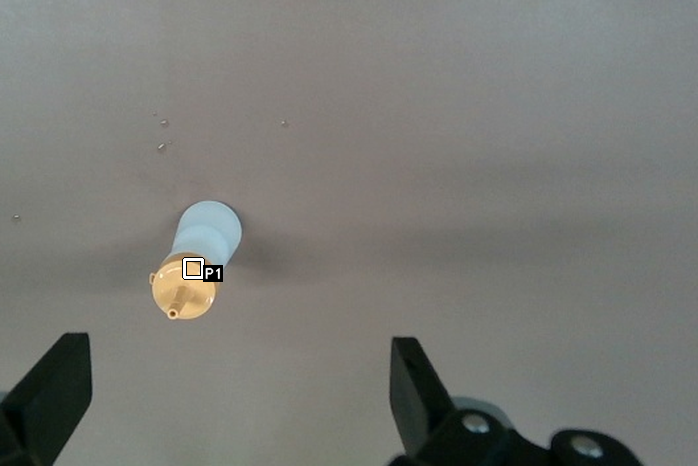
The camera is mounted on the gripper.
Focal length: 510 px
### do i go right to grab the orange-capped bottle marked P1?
nope

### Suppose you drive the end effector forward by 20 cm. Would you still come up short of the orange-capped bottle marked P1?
yep

